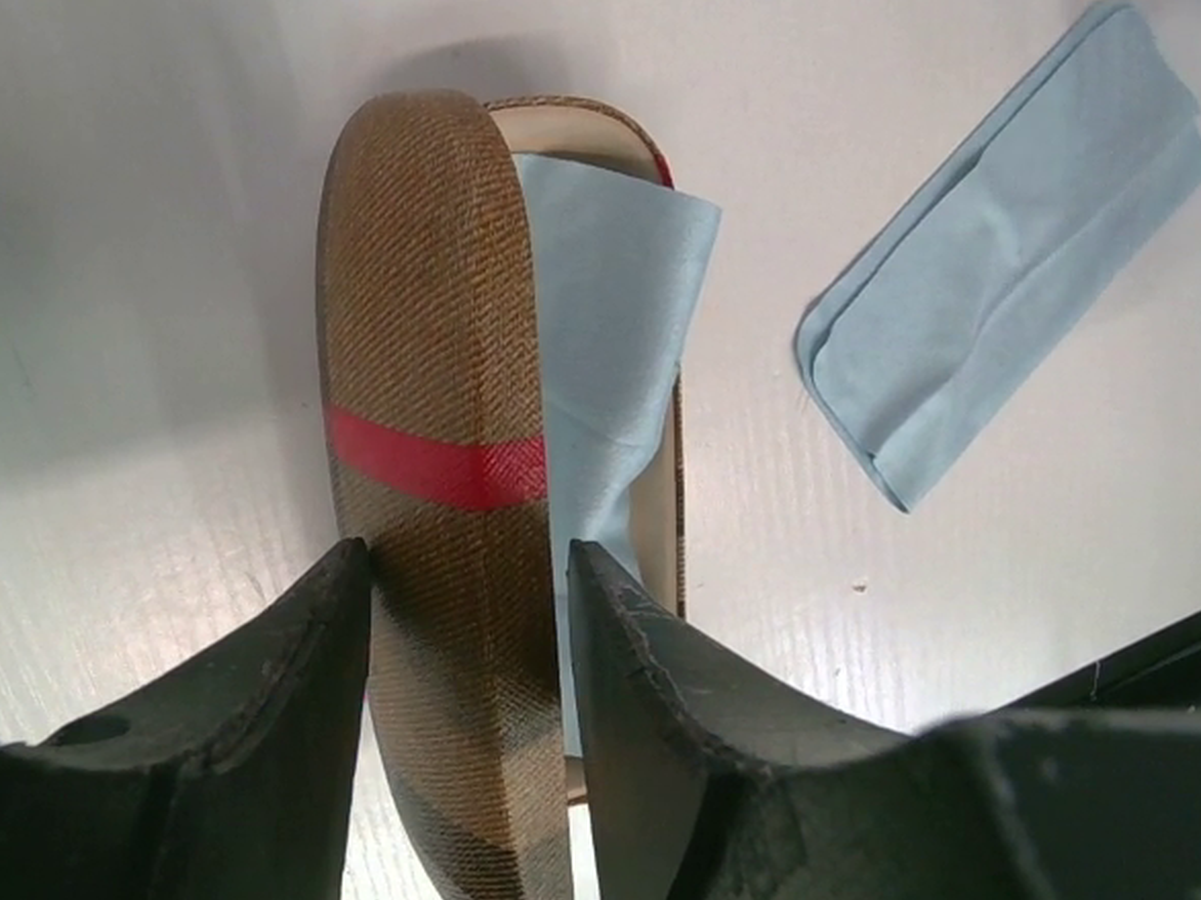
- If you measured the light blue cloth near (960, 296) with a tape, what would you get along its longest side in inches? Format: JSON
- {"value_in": 5.4}
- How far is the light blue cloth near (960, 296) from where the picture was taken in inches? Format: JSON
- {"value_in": 9.4}
